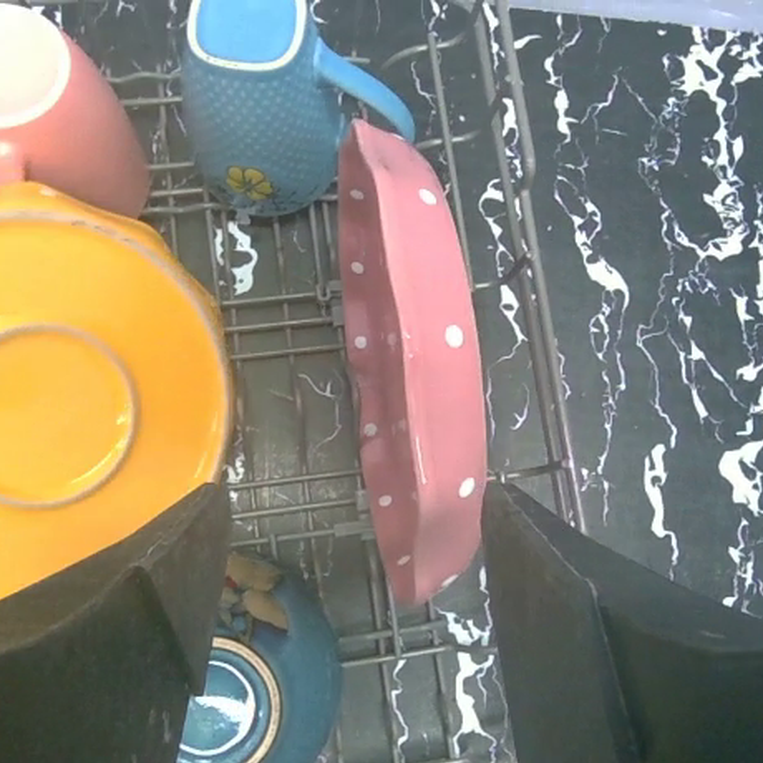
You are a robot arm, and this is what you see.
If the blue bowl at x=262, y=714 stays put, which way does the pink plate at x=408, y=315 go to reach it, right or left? left
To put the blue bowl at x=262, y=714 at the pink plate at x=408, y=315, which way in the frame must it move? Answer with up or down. up
